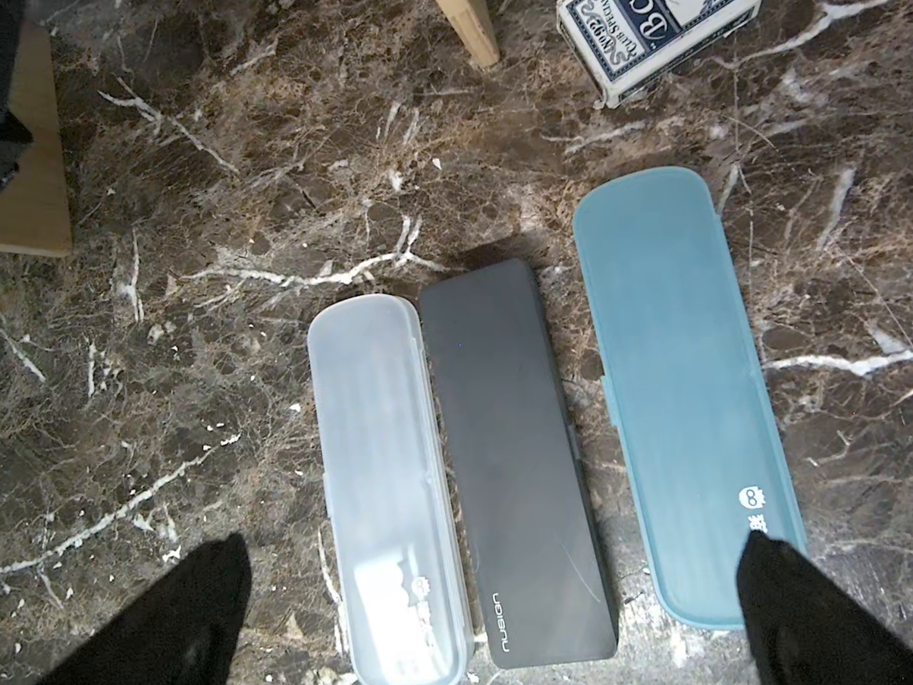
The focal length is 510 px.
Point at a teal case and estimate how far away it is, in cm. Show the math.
Position in the image: (680, 391)
Edge pixels: (611, 421), (764, 380)
Apparent size = sqrt((764 - 611)^2 + (421 - 380)^2) = 158 px
Real size ≈ 7.9 cm
Depth = focal length * real size / apparent size = 510 * 7.9 / 158 = 25.5 cm
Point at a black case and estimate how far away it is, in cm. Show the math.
Position in the image: (515, 463)
Edge pixels: (456, 485), (578, 454)
Apparent size = sqrt((578 - 456)^2 + (485 - 454)^2) = 126 px
Real size ≈ 7.2 cm
Depth = focal length * real size / apparent size = 510 * 7.2 / 126 = 29.1 cm
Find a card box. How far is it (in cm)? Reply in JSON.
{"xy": [659, 3], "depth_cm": 28.1}
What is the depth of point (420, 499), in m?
0.30
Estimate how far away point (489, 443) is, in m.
0.28
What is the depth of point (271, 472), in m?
0.35
